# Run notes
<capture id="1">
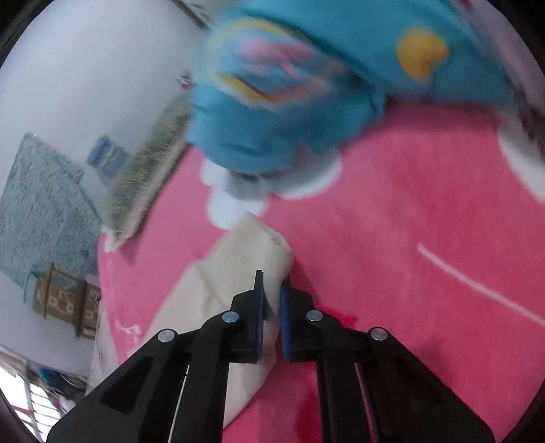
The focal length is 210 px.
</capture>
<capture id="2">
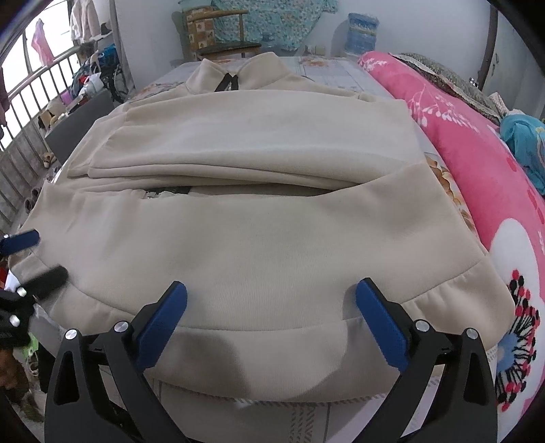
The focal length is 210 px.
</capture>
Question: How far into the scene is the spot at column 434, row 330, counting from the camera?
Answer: 55 millimetres

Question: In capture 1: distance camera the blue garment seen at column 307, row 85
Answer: 132 millimetres

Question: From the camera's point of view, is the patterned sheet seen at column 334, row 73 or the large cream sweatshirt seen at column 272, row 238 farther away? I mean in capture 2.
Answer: the patterned sheet

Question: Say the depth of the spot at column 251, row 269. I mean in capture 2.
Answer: 118 millimetres

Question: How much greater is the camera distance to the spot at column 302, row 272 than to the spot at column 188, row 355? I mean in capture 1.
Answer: 85 millimetres

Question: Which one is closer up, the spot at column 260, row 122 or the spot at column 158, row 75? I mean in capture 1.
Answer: the spot at column 260, row 122

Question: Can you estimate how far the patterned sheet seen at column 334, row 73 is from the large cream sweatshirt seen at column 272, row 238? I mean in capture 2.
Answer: 437 millimetres

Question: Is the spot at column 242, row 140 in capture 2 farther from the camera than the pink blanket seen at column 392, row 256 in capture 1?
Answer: yes

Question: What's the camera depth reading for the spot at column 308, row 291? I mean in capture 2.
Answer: 110 millimetres

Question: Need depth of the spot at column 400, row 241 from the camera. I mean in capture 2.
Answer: 120 millimetres

